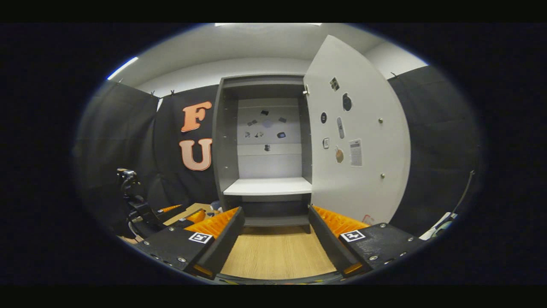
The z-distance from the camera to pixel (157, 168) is 0.97 m.
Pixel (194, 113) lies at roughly 1.02 m from the camera.
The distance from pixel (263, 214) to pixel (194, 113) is 1.09 m.
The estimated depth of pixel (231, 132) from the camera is 0.72 m.
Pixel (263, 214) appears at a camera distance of 0.69 m.
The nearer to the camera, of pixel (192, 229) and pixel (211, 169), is pixel (192, 229).
